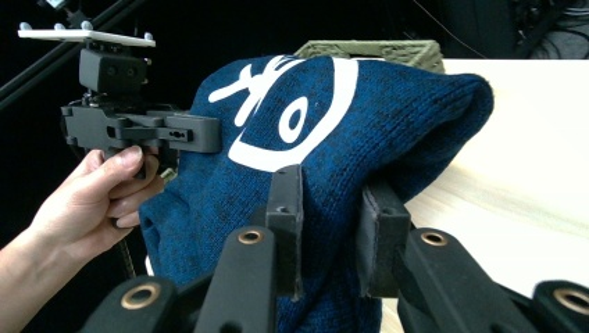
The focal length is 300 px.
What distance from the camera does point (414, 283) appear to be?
0.061 m

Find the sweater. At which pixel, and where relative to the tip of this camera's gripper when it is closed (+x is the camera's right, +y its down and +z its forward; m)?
(334, 117), offset (0.004, -0.022, -0.015)

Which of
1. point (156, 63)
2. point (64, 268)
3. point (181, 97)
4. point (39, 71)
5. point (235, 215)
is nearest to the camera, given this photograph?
point (235, 215)

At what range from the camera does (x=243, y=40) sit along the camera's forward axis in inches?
44.06

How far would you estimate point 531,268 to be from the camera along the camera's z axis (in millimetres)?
248

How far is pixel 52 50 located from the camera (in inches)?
33.05

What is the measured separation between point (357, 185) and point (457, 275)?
0.110ft

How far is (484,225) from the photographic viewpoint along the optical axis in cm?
29.0

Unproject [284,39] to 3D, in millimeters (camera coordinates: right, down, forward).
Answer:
(-40, -507, 1203)

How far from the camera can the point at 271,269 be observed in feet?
0.180

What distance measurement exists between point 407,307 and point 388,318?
0.811 ft

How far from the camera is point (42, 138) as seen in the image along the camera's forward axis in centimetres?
88.8

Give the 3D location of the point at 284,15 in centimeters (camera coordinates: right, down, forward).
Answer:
(-3.9, -58.8, 117.4)

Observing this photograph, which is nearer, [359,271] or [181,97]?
[359,271]

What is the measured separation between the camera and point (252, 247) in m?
0.061

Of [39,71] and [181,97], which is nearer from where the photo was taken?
[39,71]

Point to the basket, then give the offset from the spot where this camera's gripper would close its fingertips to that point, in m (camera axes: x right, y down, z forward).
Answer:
(368, 47), offset (0.095, -0.171, 0.306)

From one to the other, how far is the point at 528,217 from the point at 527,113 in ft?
0.470

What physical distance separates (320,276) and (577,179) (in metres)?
0.317
